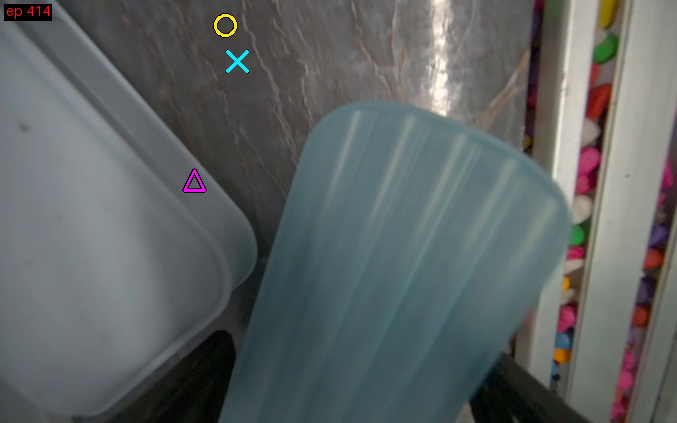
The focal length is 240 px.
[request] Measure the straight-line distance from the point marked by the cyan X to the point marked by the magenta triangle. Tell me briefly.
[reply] That's roughly 40mm.
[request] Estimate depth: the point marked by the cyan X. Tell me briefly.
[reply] 78mm or so.
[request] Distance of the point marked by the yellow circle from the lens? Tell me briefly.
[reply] Depth: 75mm.
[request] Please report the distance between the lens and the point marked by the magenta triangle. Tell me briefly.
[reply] I'd say 83mm.
